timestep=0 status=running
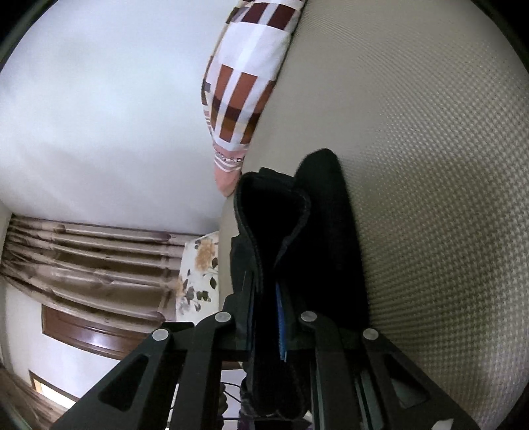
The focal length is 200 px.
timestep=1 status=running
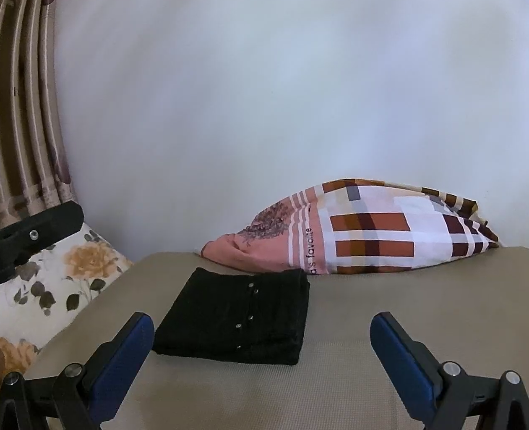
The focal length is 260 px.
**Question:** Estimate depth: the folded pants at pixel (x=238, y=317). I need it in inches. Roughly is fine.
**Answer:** 17 inches.

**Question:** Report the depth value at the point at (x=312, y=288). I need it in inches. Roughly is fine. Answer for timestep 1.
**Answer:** 20 inches.

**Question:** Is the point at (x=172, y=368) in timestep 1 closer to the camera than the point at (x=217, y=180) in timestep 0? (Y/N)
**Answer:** Y.

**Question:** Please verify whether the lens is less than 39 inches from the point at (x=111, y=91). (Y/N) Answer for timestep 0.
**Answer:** Y.

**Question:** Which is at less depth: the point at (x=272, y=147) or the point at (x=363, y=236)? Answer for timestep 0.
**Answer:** The point at (x=363, y=236).

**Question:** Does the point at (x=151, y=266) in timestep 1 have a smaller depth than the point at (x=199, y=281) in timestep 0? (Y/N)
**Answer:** Y.

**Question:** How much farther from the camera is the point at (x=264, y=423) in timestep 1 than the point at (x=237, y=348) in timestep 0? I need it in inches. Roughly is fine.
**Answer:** 7 inches.

